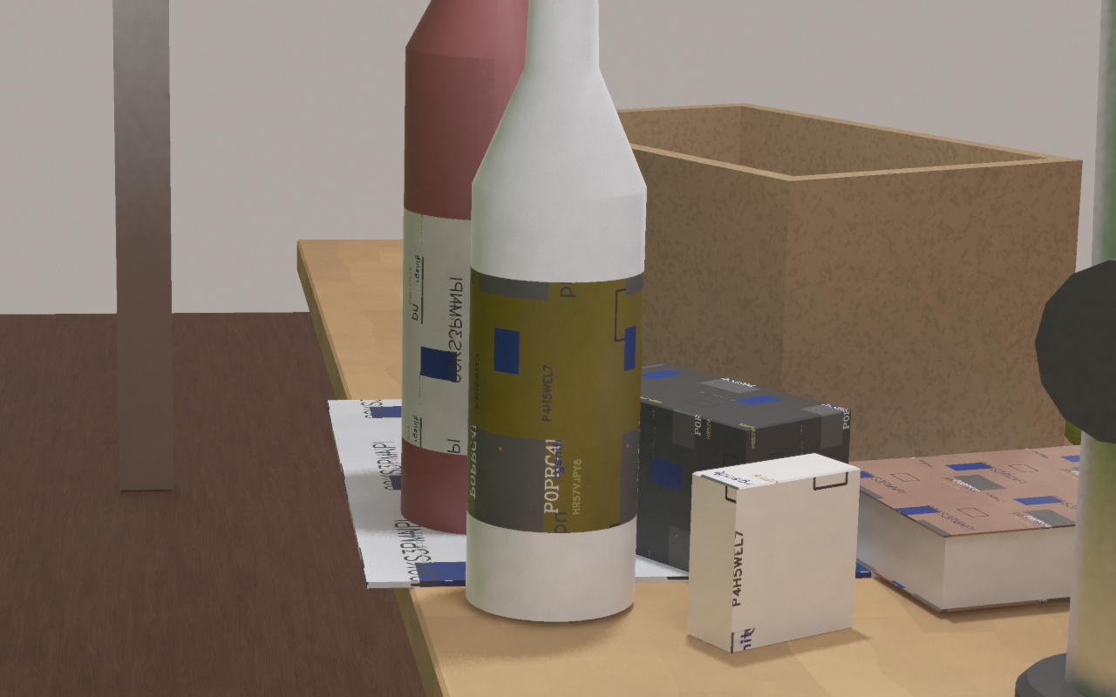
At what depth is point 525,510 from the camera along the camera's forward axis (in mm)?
1070

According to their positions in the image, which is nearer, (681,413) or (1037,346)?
(1037,346)

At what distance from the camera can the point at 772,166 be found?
1541 millimetres

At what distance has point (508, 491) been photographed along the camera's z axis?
107.1 centimetres

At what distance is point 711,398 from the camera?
1.17 m

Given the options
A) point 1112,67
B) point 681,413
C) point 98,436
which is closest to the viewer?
point 1112,67

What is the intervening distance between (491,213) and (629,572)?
0.17 metres

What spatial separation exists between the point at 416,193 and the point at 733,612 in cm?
27.6

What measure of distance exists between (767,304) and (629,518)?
20.1cm

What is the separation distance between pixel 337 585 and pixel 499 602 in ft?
8.78

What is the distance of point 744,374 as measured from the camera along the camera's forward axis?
127.2 cm

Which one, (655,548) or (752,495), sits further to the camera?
(655,548)

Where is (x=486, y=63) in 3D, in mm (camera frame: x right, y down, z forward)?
(-33, -134, 1160)

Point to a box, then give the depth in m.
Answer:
[772, 551], 1.052 m

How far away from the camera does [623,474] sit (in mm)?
1081

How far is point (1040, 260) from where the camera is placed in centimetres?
133.0

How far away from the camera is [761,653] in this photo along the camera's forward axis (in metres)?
1.05

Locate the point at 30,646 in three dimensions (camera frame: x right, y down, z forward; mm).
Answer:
(-729, 411, 3424)
